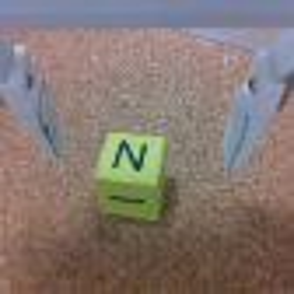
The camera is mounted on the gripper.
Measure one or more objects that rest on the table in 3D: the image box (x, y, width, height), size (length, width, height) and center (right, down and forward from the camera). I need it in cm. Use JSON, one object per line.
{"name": "yellow-green cube", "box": [94, 133, 70, 87], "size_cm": [3.6, 3.5, 3.4], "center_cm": [-0.7, 1.8, 21.3]}

